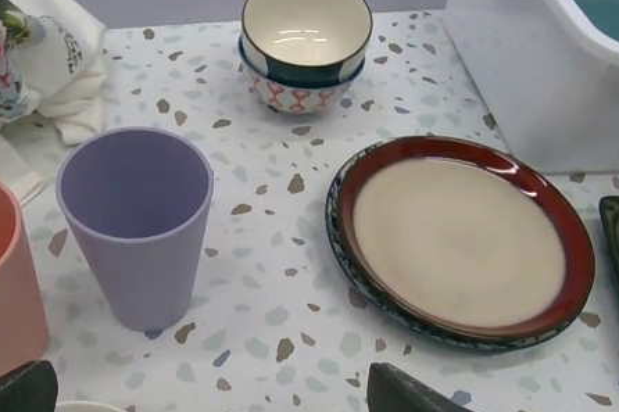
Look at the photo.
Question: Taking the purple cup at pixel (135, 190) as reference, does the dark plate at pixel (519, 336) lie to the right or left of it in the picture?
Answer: Right

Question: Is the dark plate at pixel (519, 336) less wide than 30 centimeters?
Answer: Yes

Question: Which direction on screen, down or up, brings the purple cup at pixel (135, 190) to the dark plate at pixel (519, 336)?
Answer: Down

